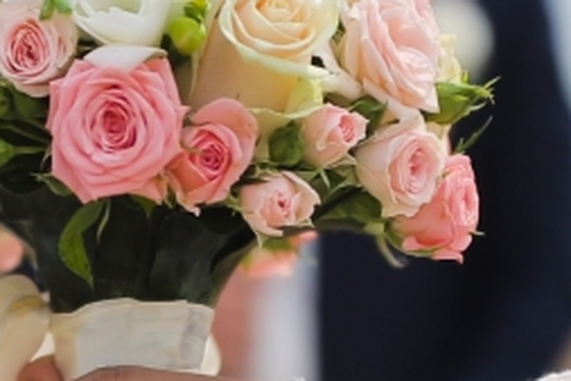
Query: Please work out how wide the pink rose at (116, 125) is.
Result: Looks like 4 centimetres.
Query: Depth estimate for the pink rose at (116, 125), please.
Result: Roughly 48 centimetres.
